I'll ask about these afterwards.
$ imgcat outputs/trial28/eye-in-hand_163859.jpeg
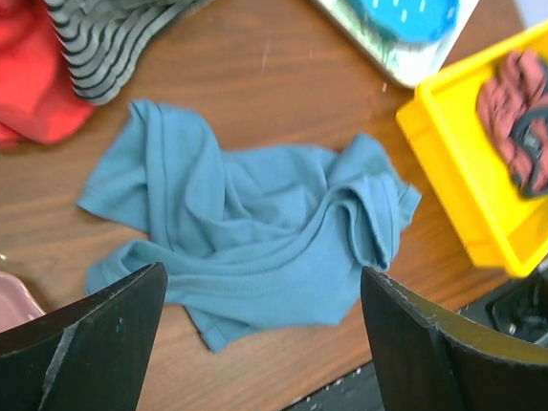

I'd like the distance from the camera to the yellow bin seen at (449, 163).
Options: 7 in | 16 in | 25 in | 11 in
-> 16 in
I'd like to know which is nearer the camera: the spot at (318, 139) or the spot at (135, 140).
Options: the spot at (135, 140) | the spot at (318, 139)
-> the spot at (135, 140)
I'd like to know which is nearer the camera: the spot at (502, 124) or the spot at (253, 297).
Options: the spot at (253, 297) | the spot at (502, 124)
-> the spot at (253, 297)
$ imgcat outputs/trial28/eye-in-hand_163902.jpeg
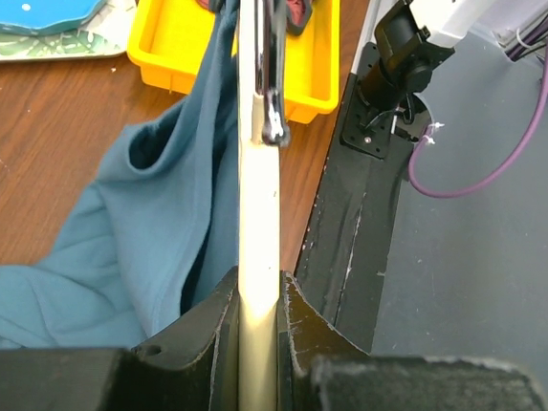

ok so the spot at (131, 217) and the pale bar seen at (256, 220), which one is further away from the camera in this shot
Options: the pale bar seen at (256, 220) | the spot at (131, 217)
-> the spot at (131, 217)
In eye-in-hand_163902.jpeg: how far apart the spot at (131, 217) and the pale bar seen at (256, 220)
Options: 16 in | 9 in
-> 9 in
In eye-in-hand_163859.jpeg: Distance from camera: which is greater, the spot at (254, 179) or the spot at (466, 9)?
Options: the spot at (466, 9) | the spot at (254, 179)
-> the spot at (466, 9)
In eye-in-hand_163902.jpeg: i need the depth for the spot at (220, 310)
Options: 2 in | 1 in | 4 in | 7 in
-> 4 in
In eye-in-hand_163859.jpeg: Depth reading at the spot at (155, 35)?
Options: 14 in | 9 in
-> 14 in
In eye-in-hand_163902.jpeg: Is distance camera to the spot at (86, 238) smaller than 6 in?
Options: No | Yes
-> No
